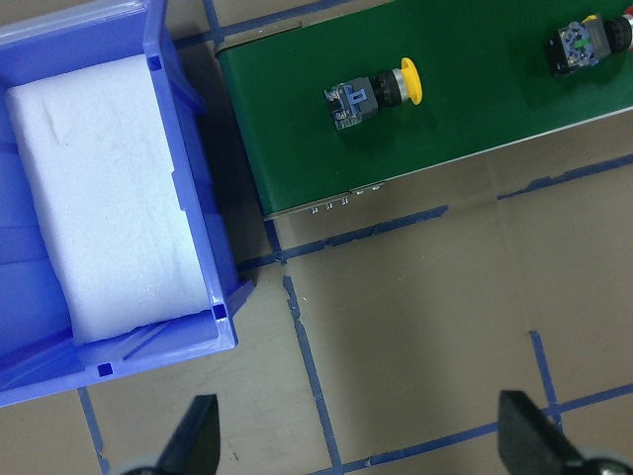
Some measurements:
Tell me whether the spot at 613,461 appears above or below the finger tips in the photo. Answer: below
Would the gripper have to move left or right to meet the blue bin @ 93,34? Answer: left
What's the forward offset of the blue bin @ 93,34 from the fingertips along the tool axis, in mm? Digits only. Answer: 269
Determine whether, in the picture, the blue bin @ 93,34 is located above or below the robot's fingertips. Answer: above
